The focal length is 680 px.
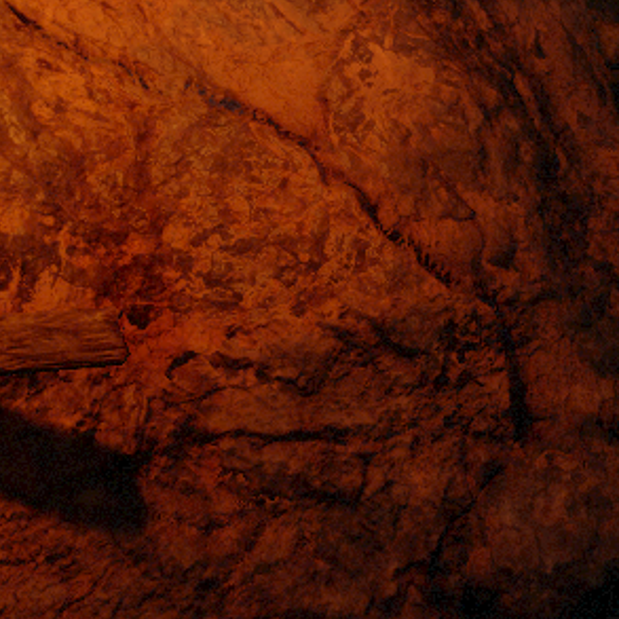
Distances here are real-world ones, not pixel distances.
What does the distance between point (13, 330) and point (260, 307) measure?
37.4 inches

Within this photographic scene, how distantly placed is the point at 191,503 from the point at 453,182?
1.68 metres

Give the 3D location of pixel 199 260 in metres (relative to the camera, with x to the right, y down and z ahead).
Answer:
(-0.41, -0.20, 2.60)

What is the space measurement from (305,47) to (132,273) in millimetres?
1376

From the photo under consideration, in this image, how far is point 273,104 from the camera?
291 cm

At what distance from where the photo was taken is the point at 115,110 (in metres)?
2.61

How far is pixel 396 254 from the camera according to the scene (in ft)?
8.91

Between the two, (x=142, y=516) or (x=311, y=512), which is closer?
(x=142, y=516)

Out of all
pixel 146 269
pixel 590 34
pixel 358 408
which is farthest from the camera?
pixel 590 34

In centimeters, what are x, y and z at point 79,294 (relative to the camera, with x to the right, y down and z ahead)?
(-76, -7, 234)

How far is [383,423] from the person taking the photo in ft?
9.09

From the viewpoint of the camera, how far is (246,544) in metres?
2.56

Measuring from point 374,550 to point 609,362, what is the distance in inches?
54.9

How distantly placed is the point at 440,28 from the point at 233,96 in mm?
1236

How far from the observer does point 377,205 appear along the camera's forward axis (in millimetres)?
2754

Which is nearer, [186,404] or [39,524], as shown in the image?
[39,524]

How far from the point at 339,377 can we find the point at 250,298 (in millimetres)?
460

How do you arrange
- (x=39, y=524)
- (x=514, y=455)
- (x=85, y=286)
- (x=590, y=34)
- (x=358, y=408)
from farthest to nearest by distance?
(x=590, y=34), (x=514, y=455), (x=358, y=408), (x=85, y=286), (x=39, y=524)

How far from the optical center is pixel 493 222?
304 centimetres

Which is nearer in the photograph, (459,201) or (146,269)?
(146,269)

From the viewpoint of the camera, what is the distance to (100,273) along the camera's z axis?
2437 mm

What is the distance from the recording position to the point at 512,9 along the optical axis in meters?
3.55

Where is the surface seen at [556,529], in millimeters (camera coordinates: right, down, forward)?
(1015, 864, 2892)
